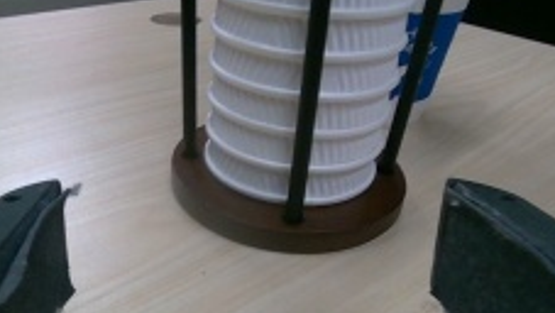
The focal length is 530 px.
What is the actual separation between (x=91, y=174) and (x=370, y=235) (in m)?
0.130

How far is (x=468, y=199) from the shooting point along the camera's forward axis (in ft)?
0.313

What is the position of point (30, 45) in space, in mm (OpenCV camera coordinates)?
(-197, -89, 402)

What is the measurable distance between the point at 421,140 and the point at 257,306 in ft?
0.556

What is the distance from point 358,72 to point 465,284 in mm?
116

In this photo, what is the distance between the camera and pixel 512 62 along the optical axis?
18.40 inches

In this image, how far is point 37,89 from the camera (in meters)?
0.326

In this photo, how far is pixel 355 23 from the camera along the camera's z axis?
0.188 meters

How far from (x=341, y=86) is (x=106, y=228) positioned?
0.353ft

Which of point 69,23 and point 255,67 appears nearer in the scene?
point 255,67

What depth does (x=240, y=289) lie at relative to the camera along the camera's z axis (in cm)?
18.8

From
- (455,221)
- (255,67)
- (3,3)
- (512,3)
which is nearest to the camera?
(455,221)

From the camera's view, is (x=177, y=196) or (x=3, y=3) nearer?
(x=177, y=196)

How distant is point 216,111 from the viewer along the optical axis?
0.719ft

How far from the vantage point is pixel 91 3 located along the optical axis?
1723mm

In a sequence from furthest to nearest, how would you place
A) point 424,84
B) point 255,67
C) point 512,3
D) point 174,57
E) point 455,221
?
1. point 512,3
2. point 174,57
3. point 424,84
4. point 255,67
5. point 455,221

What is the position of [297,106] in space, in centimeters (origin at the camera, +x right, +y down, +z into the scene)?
(0.6, -1.8, 19.8)

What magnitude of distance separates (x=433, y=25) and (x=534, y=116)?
177mm

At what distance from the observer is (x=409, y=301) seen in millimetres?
194

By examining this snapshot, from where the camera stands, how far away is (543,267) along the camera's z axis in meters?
0.077

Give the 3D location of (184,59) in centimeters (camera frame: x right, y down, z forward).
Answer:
(-4.0, -4.1, 22.3)

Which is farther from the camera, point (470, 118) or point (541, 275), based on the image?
point (470, 118)

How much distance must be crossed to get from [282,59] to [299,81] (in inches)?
0.40
